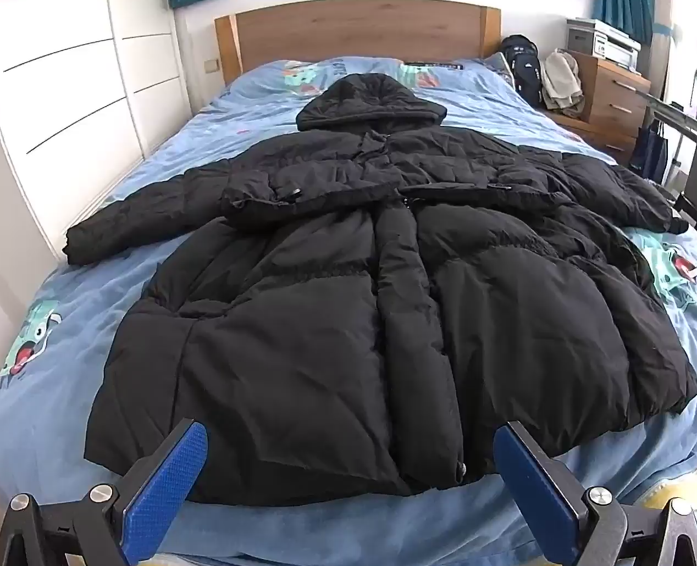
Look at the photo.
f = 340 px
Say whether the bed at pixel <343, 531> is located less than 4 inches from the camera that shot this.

no

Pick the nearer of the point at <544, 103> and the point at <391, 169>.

Weighing the point at <544, 103> against the point at <391, 169> for camera distance, the nearer is the point at <391, 169>.

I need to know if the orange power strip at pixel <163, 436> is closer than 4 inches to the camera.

I don't see the orange power strip anywhere in the frame.

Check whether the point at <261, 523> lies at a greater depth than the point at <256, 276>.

no

